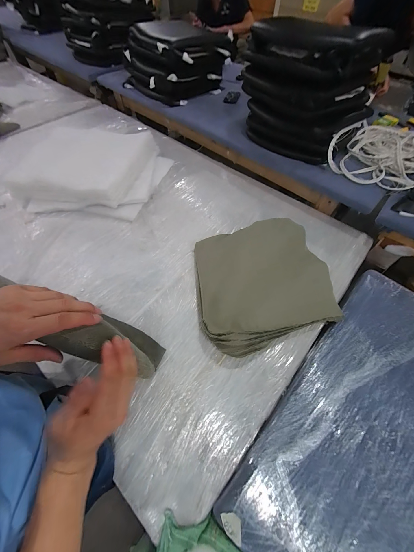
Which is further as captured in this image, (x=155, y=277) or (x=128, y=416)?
(x=155, y=277)

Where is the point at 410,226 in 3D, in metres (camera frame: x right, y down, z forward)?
(0.745, -0.181, 0.777)

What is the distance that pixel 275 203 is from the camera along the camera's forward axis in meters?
0.989

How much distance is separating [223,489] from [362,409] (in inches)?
15.94

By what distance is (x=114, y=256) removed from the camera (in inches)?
33.20

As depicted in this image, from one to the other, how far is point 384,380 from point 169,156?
4.428ft

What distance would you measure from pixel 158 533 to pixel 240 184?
1.236 metres

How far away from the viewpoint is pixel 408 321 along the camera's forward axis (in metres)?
0.687

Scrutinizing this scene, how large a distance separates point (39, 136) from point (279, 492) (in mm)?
2013

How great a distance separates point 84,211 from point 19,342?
0.856 meters

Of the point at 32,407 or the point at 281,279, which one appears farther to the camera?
the point at 281,279

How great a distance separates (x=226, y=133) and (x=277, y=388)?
1234mm

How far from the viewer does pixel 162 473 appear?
504mm

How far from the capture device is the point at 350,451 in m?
0.513

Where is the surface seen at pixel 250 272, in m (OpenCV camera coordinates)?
(0.155, -0.014, 0.758)

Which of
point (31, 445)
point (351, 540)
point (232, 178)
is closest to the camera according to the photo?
point (31, 445)

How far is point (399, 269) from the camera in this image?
160.6 cm

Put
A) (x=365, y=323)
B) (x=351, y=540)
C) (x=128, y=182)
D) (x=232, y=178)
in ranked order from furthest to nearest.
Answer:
(x=232, y=178) > (x=128, y=182) > (x=365, y=323) > (x=351, y=540)

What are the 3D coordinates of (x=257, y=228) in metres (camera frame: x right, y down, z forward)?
(0.205, -0.193, 0.858)

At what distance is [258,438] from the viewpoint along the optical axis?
1.764ft

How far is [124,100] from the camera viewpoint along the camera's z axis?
1.476m

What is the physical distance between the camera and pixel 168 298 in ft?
2.461

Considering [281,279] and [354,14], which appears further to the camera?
[354,14]
